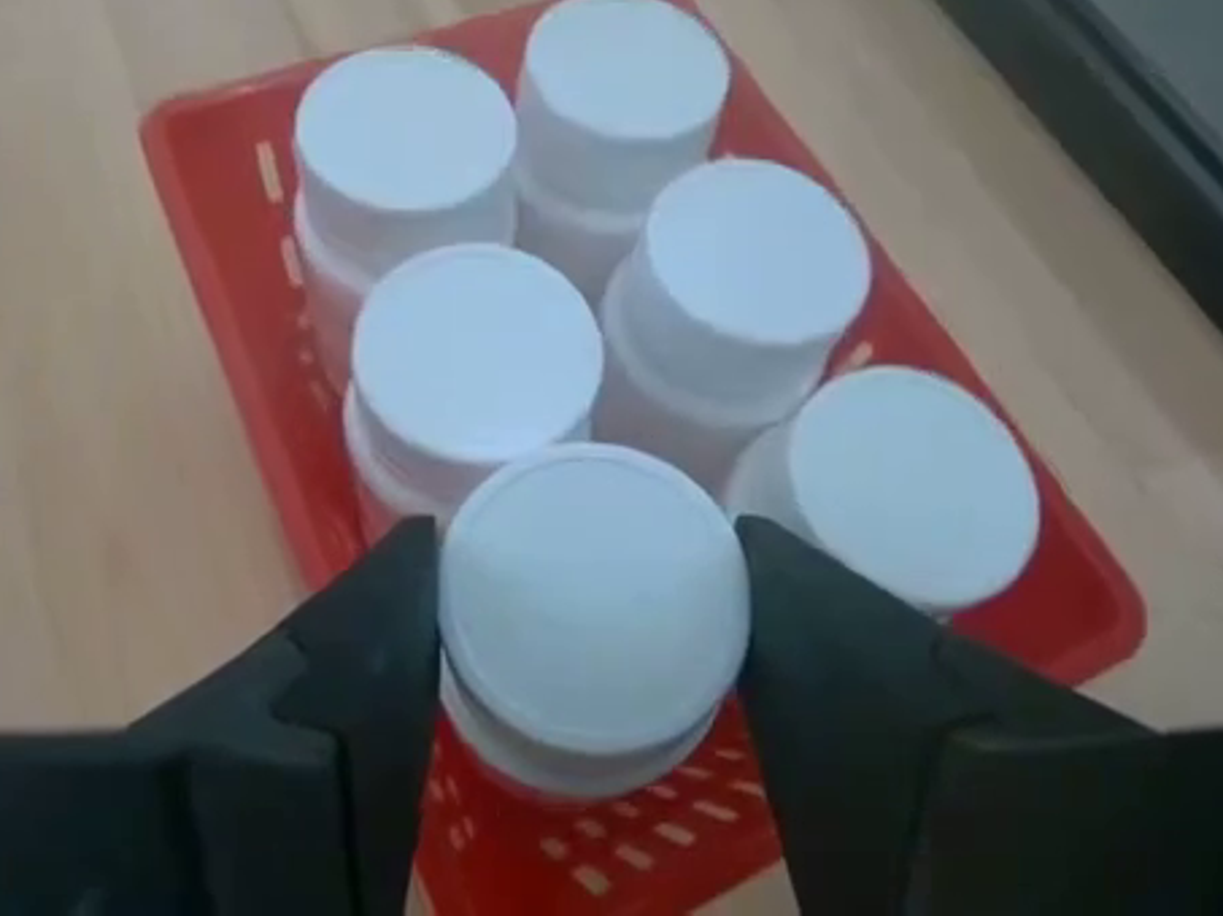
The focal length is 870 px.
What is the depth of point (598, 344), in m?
0.126
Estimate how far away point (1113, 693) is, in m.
0.180
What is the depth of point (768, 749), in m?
0.089
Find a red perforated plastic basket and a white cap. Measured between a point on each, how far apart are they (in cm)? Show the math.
Red perforated plastic basket: at (646, 852), depth ≈ 12.1 cm
White cap: at (622, 90), depth ≈ 14.7 cm
Offset across the image ≈ 11.6 cm
Depth offset = 14.7 − 12.1 = 2.6 cm
Straight-line distance = √(offset across the image² + depth offset²) = √(11.6² + 2.6²) = 11.9 cm
